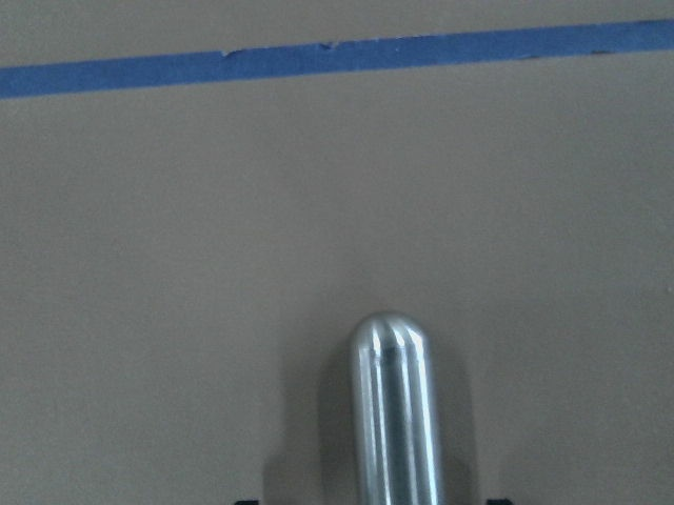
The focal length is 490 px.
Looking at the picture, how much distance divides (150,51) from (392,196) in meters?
0.09

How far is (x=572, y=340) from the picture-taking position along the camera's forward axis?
0.15 m

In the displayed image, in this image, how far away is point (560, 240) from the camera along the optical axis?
0.16m

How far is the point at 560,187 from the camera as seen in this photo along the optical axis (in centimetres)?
15.6

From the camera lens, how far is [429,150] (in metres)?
0.15

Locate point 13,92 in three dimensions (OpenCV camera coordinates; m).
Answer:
(-0.101, -0.051, 0.152)

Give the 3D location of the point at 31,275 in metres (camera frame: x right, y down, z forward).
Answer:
(-0.095, 0.006, 0.152)

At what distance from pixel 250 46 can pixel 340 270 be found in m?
0.08

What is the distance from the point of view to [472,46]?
156mm

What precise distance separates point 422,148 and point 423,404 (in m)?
0.08

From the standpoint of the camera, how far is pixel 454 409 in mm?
154

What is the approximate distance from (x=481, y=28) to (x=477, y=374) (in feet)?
0.36

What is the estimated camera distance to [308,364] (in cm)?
15.4

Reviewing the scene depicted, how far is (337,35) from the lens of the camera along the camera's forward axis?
154 mm

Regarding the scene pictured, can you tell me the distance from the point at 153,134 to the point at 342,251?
2.74 inches

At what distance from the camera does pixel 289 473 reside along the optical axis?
0.15 metres

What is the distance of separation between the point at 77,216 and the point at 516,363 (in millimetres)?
145

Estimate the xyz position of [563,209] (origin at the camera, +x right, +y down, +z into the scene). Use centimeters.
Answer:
(7.2, -1.5, 15.6)
